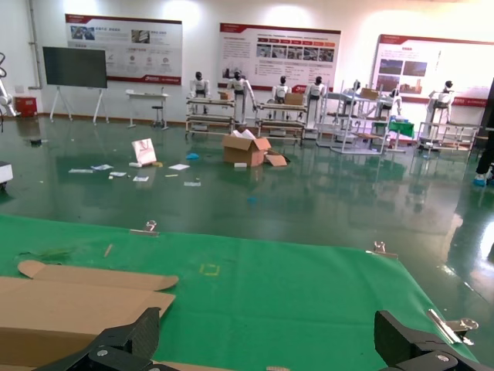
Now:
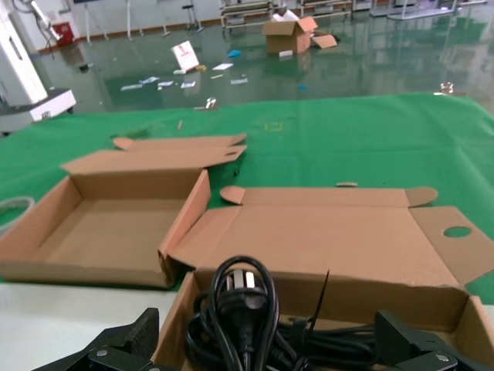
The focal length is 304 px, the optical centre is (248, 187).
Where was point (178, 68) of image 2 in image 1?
[135, 161]
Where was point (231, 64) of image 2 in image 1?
[187, 166]
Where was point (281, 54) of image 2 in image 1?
[236, 165]
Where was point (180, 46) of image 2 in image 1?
[141, 142]
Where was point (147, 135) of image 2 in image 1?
[64, 259]
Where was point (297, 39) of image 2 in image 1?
[252, 155]
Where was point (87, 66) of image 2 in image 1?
[40, 142]
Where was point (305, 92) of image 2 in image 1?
[254, 204]
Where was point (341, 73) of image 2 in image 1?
[289, 190]
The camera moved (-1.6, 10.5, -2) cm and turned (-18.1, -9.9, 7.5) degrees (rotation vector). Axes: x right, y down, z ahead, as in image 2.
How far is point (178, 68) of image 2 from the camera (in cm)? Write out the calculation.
In image 1: (135, 161)
Lens distortion: small
Without the rotation = (135, 161) rotated by (18.1, 9.9, -7.5) degrees = (177, 75)
Disparity in y = 75 − 68 = 7 px, too small to triangulate
Depth ≈ 442.9 cm
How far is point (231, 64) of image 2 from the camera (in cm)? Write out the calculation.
In image 1: (187, 166)
Lens distortion: small
Without the rotation = (187, 166) rotated by (18.1, 9.9, -7.5) degrees = (229, 71)
Disparity in y = 71 − 64 = 7 px, too small to triangulate
Depth ≈ 429.1 cm
